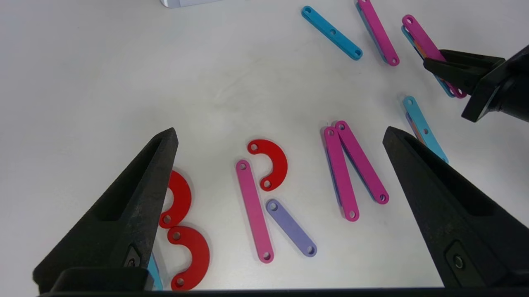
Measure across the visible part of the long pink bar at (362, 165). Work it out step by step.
Physical size ~ 13.1 cm
Endpoints: (337, 121), (385, 203)
Apparent size = sqrt((385 - 337)**2 + (203 - 121)**2) = 95 px
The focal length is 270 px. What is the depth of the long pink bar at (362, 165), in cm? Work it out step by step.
Depth = focal length * physical size / apparent size = 270 * 13.1 / 95 = 37.2 cm
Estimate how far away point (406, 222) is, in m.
0.374
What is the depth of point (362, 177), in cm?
36.9
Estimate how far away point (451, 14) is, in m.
0.489
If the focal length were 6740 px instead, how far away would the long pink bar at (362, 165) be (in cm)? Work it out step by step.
Depth = focal length * physical size / apparent size = 6740 * 13.1 / 95 = 929.4 cm
